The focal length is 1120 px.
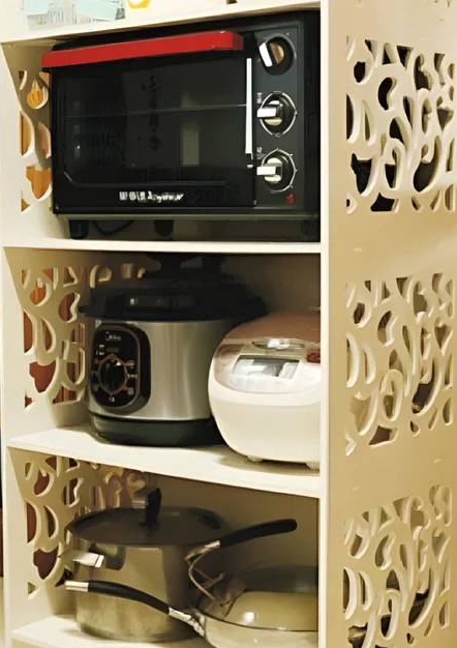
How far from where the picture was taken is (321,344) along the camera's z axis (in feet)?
4.86

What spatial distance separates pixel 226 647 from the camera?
163cm

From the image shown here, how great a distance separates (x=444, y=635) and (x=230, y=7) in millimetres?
983

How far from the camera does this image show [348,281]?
4.80ft

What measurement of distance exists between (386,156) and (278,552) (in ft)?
2.47

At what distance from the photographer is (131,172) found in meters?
1.70

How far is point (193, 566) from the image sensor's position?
178 centimetres

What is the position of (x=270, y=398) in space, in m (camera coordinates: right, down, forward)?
(0.06, 0.10, 1.53)

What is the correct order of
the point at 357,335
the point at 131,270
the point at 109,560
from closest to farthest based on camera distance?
1. the point at 357,335
2. the point at 109,560
3. the point at 131,270

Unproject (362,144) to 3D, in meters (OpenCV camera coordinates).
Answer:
(0.18, -0.24, 1.49)

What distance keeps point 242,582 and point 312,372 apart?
0.40 metres

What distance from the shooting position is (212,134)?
1.59m

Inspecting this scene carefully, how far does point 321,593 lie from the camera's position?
1.45 metres

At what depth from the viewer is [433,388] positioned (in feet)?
5.46

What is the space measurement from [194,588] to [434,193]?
741 mm

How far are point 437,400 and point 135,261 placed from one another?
0.68 metres

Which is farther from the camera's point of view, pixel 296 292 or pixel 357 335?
pixel 296 292

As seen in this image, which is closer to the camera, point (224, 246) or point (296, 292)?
point (224, 246)

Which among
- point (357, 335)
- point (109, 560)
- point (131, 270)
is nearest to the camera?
point (357, 335)

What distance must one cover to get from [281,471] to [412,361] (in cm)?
25

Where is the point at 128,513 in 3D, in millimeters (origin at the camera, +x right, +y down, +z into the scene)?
(-169, 322, 1910)

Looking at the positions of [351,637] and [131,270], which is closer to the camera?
[351,637]

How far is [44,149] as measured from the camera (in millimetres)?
1955
